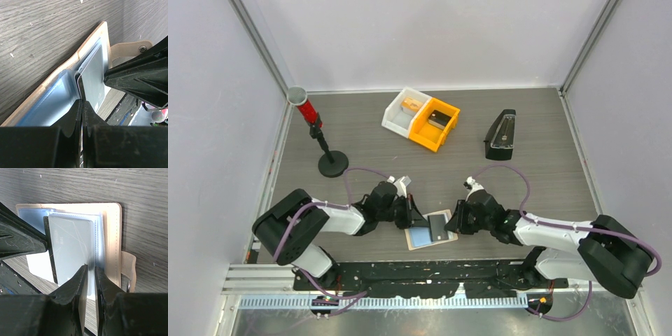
* **the card at column 71, row 245 side-to-side offset from the gripper axis:** left 0.8 in
* **the card at column 71, row 245 depth along approach from the jaw tips:** 1.0 in
